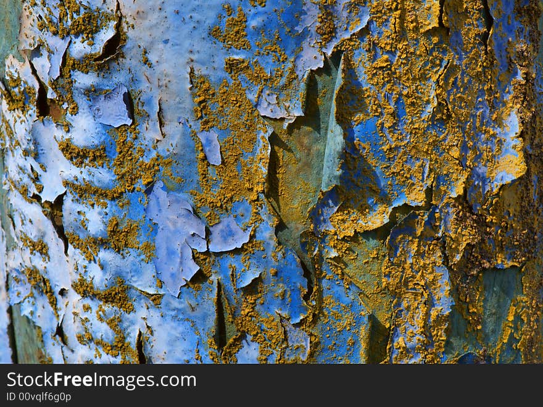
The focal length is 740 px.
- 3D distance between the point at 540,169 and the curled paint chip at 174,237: 5.5in
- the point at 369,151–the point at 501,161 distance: 2.0in
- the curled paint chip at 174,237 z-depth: 10.4in
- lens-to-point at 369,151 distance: 10.0in
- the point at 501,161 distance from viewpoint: 10.5in
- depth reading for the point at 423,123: 10.0in
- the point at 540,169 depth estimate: 11.1in
